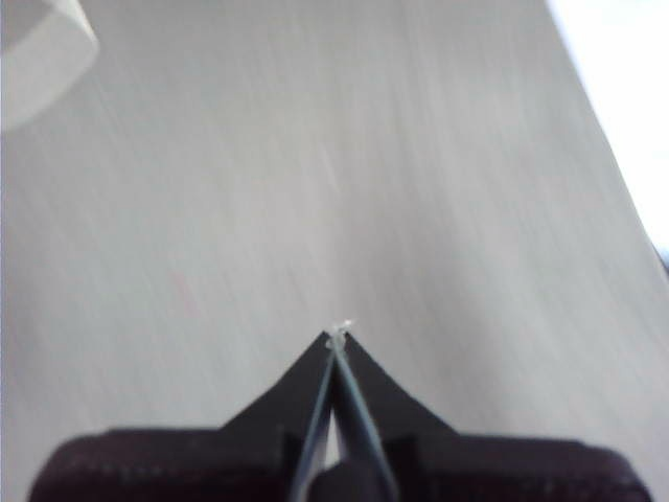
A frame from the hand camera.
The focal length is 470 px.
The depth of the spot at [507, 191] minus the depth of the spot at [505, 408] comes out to 10.6 centimetres.
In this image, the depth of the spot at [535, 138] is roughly 53.9 centimetres.
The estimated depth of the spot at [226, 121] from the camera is 45.9 centimetres.
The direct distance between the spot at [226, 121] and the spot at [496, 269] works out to 29.6 centimetres.
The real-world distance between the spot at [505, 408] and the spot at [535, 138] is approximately 31.0 centimetres.
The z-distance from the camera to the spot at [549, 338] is 42.9 centimetres.
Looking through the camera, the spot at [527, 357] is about 41.6 centimetres away.
